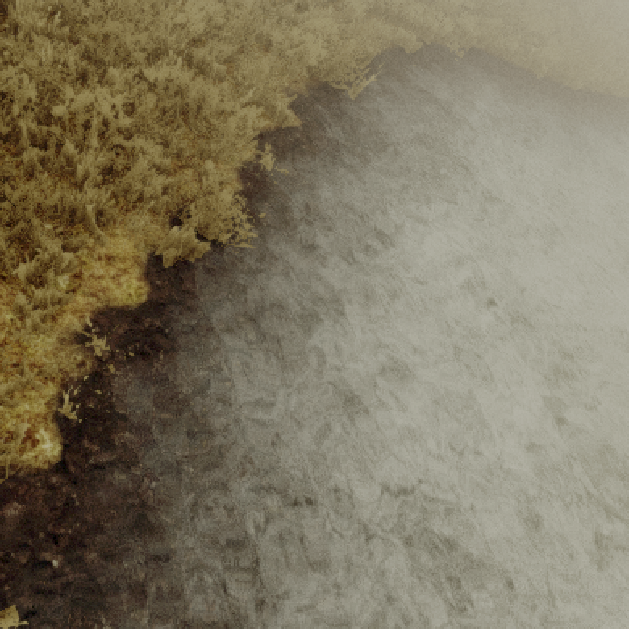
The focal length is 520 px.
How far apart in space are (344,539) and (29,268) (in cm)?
326

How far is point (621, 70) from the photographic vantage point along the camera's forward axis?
1482 cm

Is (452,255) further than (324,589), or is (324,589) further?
(452,255)

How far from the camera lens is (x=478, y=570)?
4960 millimetres

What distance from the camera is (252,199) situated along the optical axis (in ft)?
18.4

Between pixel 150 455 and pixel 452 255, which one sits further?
pixel 452 255

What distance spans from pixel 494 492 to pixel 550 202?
581 cm

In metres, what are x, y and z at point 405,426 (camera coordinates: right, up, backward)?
(0.86, -1.04, -5.29)

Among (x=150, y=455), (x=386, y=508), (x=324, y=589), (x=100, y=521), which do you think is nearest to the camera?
(x=100, y=521)

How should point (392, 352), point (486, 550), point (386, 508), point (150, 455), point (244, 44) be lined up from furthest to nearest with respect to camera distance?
1. point (244, 44)
2. point (392, 352)
3. point (486, 550)
4. point (386, 508)
5. point (150, 455)

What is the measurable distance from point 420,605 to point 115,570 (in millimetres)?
2438

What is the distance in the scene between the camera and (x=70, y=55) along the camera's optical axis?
4908mm

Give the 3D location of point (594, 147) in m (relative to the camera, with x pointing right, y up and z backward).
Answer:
(6.18, 3.77, -11.48)

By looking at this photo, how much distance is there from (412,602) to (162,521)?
2131mm

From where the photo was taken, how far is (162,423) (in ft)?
13.3

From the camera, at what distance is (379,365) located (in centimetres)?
550

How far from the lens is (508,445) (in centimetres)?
589

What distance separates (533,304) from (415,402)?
297 cm

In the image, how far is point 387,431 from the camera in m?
5.16

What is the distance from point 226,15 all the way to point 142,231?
12.0 ft

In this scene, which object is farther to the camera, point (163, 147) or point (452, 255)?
point (452, 255)

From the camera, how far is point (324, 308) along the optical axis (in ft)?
17.9

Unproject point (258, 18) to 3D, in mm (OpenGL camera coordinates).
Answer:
(-838, 4460, -7175)
